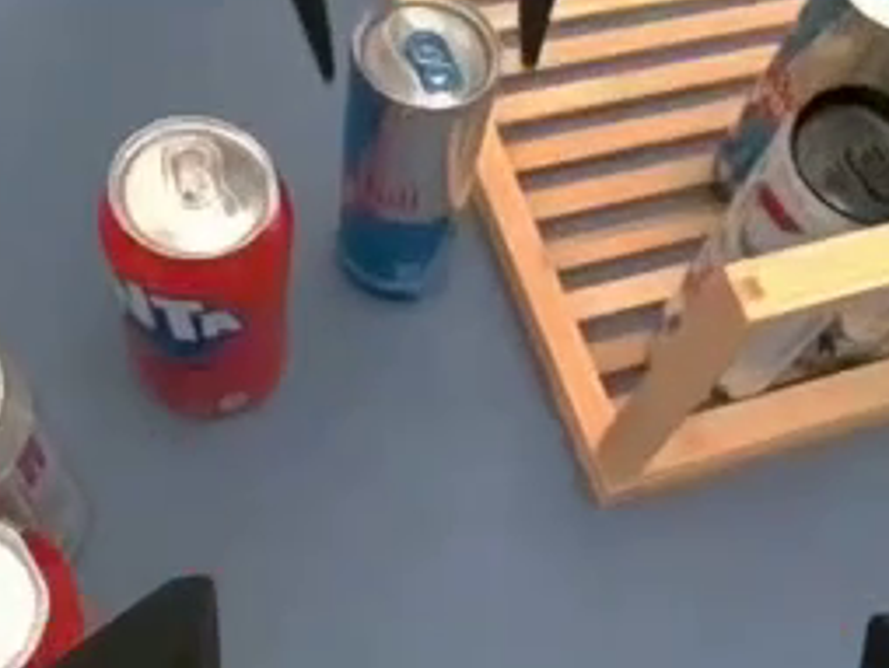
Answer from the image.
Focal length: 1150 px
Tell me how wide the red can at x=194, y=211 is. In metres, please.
0.06 m
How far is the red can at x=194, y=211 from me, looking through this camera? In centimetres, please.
37 cm
